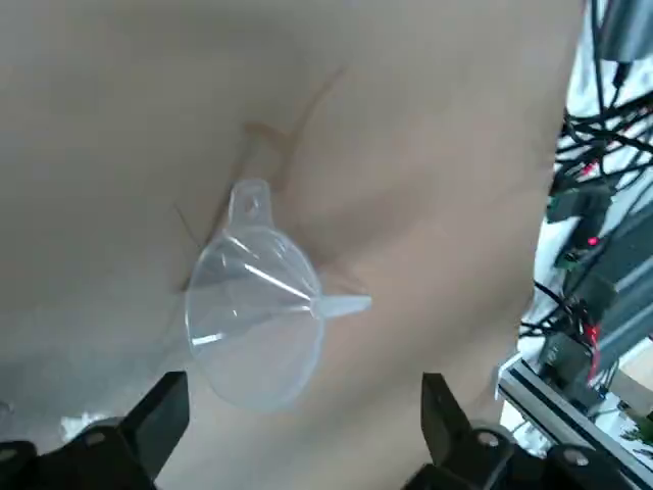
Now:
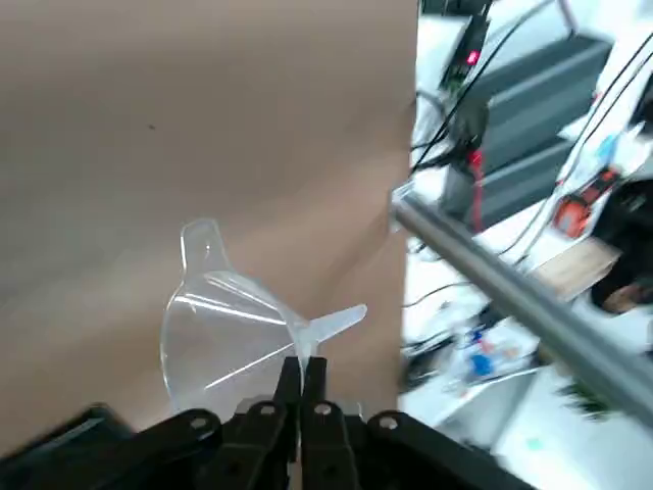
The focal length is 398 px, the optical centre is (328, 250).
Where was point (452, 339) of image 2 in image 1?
hidden
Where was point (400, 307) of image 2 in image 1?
hidden
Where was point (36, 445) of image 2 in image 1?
out of view
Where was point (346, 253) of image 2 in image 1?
hidden
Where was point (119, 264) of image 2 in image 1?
out of view
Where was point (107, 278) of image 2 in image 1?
out of view
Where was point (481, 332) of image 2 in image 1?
hidden
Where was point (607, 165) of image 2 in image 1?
out of view
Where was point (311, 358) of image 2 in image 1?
on the gripper
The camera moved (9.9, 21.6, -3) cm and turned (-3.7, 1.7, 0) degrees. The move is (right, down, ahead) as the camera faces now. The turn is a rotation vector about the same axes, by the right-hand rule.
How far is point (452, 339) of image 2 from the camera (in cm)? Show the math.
Same point in image 1: hidden, so can't triangulate
Depth ≈ 94.6 cm
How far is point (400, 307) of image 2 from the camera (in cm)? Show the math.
Same point in image 1: hidden, so can't triangulate
Depth ≈ 75.2 cm
